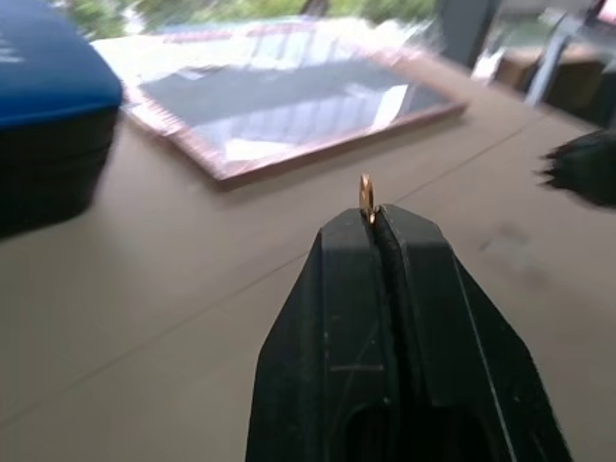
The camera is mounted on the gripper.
The camera's distance to the surface at x=434, y=83 is greater than its distance to the surface at x=96, y=184 by 336 millimeters.
From the lens, the surface at x=222, y=61 is about 624 millimeters away.
From the viewpoint of this photo, the surface at x=375, y=318 is 67 millimeters away.
Looking through the camera, the surface at x=173, y=118 is about 496 millimeters away.
The real-world distance between the surface at x=348, y=138 and the surface at x=375, y=318 is approximately 469 millimeters.
The surface at x=348, y=138 has a depth from the camera of 524 millimeters.
